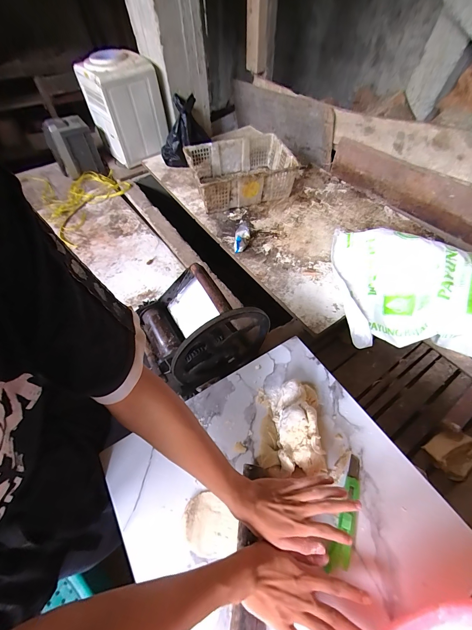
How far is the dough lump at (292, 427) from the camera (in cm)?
53.0
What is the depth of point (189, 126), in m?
1.275
